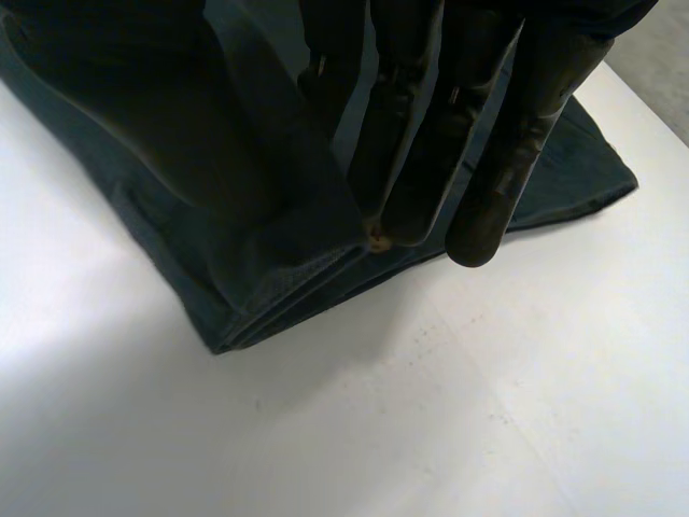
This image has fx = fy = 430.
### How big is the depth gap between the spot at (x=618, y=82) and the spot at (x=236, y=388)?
16.0 inches

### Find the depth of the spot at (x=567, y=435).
8.2 inches

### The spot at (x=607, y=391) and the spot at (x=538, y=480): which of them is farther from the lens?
The spot at (x=607, y=391)

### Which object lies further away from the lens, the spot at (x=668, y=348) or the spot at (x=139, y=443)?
The spot at (x=668, y=348)

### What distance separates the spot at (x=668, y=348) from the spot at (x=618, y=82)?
17.1 inches

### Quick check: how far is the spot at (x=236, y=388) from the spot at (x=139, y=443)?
1.4 inches

